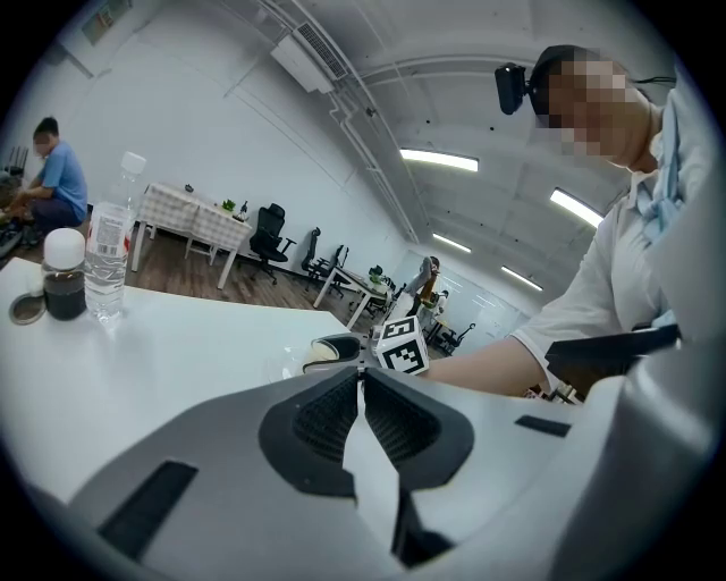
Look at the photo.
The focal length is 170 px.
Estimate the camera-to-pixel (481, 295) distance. 4.70 m
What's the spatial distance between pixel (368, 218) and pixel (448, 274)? 3.07 m
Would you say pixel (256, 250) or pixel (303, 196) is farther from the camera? pixel (303, 196)
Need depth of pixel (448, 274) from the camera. 5.17 m
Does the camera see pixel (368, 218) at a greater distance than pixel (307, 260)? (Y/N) Y
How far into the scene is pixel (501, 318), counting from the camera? 4.38 m
